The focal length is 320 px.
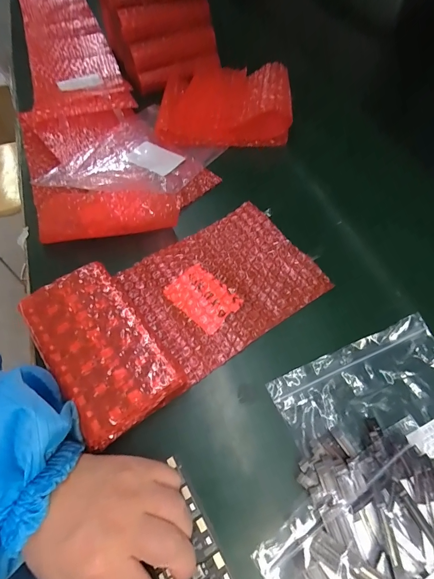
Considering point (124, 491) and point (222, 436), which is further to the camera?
point (222, 436)

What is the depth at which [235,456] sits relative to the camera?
24.7cm

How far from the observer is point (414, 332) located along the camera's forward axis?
29.0cm

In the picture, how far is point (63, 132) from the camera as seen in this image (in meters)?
0.437

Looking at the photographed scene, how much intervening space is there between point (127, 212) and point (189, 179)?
0.365 feet

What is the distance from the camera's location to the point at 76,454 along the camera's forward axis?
0.222 m

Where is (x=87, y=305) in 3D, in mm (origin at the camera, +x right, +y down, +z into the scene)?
(-116, 15, 287)

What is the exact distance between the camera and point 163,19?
471mm

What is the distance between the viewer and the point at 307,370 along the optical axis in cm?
27.9

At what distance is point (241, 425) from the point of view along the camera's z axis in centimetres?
25.9

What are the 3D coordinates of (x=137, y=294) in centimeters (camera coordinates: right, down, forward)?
(-8.1, 0.5, 32.4)

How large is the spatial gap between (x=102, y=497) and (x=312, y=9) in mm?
913

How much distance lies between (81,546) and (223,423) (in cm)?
12.0

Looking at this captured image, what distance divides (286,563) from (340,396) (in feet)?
0.398

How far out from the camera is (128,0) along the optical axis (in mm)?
456

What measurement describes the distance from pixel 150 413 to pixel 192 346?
2.65 inches

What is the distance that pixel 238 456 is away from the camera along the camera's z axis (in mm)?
247

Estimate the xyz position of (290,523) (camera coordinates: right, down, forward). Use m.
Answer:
(0.048, 0.153, 0.208)

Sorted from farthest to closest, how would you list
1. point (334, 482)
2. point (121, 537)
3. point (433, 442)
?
point (433, 442) → point (334, 482) → point (121, 537)

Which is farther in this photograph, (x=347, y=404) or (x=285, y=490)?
(x=347, y=404)

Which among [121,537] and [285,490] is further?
[285,490]

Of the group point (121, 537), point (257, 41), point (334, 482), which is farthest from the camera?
point (257, 41)

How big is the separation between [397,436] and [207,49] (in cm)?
63.1
